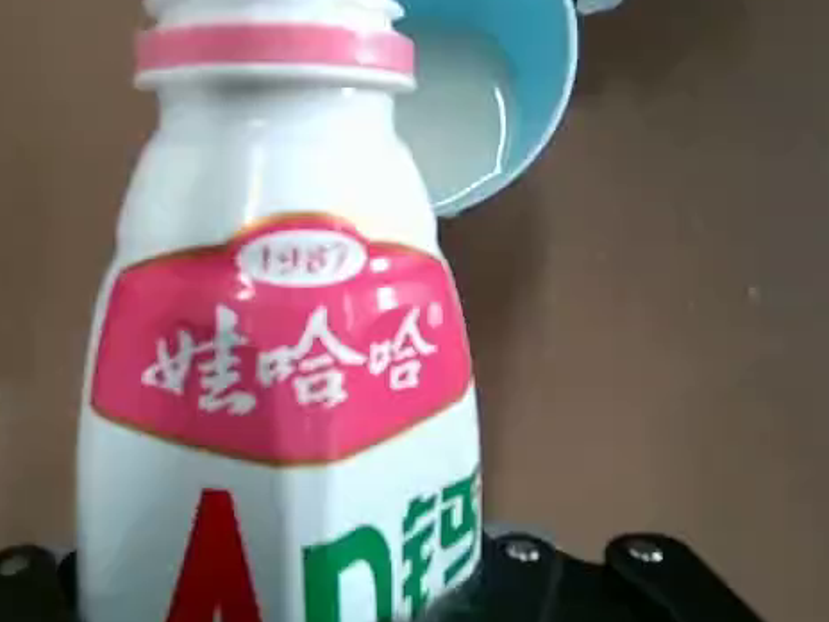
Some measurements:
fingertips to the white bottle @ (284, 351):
8.4 centimeters
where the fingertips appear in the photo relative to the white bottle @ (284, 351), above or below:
below
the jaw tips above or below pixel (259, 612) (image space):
above
